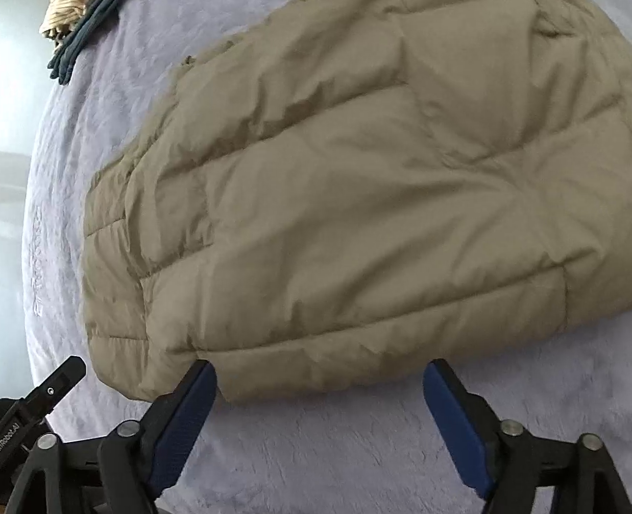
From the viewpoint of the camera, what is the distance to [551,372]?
0.527 ft

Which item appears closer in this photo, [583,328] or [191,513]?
[583,328]

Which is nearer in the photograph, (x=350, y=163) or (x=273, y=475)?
(x=350, y=163)

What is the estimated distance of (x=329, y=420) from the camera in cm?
22.3

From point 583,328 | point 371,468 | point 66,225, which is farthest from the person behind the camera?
point 66,225

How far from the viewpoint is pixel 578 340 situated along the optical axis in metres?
0.155

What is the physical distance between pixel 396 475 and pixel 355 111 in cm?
25.7

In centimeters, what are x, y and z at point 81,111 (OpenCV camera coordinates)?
(-52.1, -33.9, 49.9)

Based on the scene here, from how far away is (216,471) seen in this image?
0.270 m

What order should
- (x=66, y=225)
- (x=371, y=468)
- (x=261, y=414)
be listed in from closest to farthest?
(x=371, y=468) < (x=261, y=414) < (x=66, y=225)

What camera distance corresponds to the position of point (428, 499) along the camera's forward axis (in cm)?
18.3

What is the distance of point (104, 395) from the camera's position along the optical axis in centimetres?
37.3

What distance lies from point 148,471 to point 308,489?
23.7 cm

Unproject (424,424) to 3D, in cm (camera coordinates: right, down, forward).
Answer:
(7.9, 12.0, 19.4)

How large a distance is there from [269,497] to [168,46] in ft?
2.035

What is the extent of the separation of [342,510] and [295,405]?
112mm

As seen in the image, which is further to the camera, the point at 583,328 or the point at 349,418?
the point at 349,418

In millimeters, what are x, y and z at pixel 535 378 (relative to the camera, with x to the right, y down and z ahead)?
(152, 81, 165)

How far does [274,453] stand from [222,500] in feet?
0.415

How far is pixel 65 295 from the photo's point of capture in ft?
1.459

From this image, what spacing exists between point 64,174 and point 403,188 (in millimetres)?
663

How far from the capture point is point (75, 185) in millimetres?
448

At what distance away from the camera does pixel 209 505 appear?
275 millimetres
